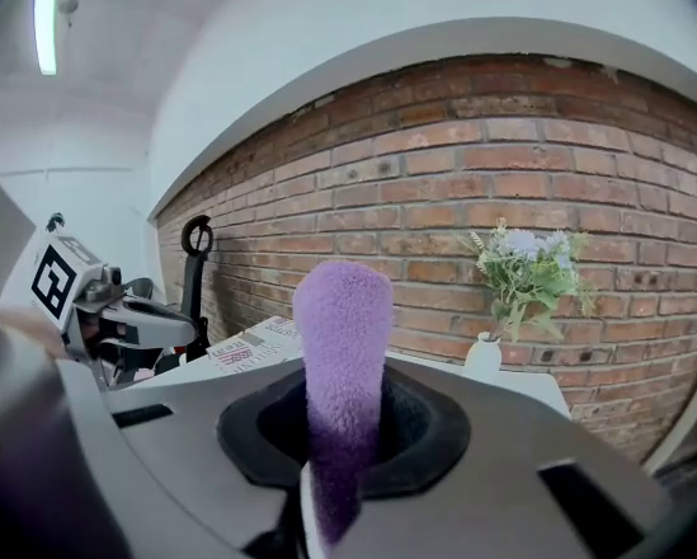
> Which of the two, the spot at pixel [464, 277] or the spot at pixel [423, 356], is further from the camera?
The spot at pixel [423, 356].
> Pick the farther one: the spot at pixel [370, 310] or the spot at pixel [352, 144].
The spot at pixel [352, 144].
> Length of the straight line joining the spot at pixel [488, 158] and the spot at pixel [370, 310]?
About 16.6 in.
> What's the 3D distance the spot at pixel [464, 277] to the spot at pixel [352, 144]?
About 16.3 in.
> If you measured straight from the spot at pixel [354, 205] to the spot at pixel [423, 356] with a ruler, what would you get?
About 16.3 in.
